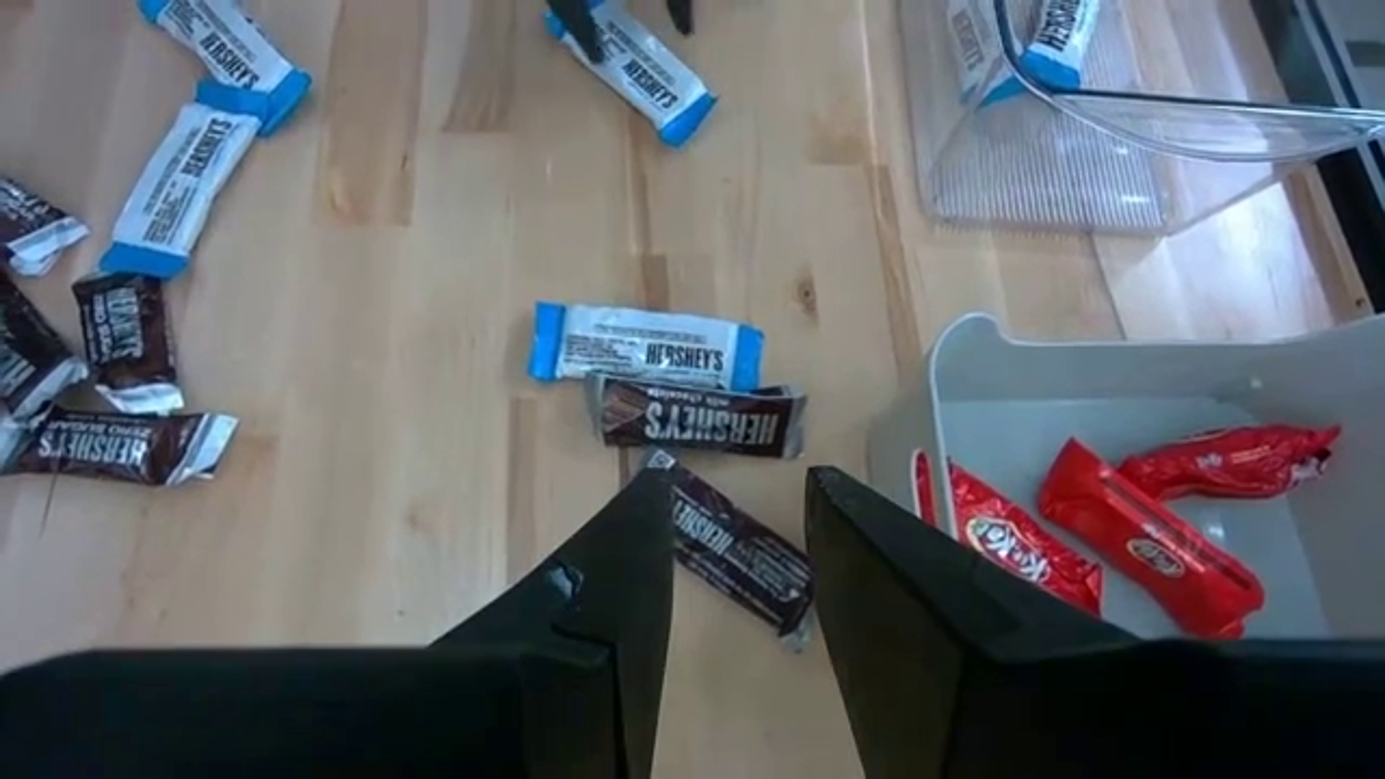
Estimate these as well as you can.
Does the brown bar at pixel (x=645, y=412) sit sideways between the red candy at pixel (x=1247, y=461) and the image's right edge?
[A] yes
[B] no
[B] no
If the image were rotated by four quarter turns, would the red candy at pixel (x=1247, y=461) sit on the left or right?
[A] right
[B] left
[A] right
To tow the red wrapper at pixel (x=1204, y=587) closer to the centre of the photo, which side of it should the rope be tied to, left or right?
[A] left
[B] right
[A] left
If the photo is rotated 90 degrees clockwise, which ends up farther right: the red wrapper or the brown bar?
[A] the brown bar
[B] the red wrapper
[A] the brown bar
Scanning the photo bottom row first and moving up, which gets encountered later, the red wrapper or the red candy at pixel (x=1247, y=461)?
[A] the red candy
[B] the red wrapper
[A] the red candy
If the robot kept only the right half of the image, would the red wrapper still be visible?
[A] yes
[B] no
[A] yes
